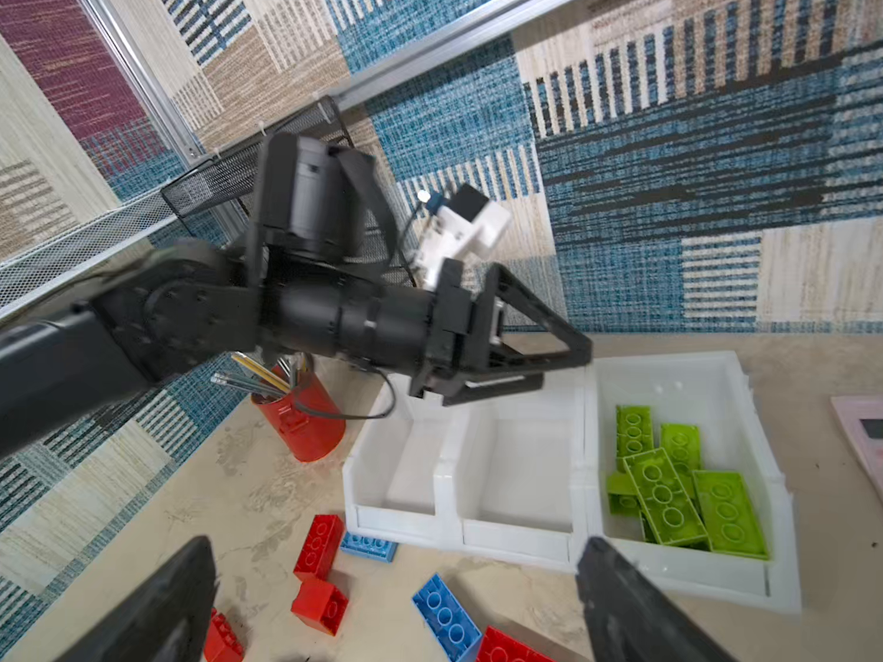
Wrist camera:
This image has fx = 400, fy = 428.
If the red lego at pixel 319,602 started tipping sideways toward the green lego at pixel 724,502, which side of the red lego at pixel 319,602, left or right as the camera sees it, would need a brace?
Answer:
Right
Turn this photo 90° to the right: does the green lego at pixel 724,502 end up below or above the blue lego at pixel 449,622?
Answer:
Below
